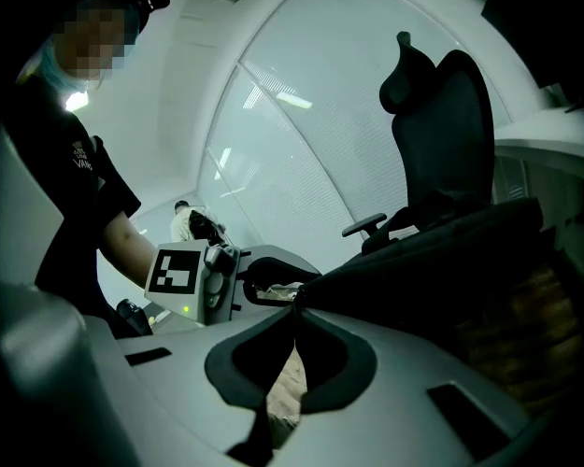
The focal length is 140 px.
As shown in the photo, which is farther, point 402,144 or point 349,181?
point 349,181

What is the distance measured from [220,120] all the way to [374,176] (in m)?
1.695

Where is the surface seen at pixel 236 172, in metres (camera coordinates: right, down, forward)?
(-0.623, -0.692, 1.469)

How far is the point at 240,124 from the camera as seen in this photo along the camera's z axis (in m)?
1.145

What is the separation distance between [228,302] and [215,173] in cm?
206.8

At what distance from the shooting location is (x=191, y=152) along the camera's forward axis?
1675 millimetres

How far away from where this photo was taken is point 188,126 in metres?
1.325

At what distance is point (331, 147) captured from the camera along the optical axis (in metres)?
0.836

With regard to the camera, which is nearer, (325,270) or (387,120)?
(387,120)

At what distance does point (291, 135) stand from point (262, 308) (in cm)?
114.8

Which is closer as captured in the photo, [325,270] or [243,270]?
[243,270]

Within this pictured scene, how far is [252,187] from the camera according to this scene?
1428 millimetres

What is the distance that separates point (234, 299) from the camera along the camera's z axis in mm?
159

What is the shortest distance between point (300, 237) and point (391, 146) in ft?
3.367

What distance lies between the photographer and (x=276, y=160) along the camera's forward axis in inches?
44.11

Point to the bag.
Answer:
(433,258)

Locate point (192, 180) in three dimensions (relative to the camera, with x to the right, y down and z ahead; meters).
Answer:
(-1.753, -0.928, 2.103)

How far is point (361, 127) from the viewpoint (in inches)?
26.41
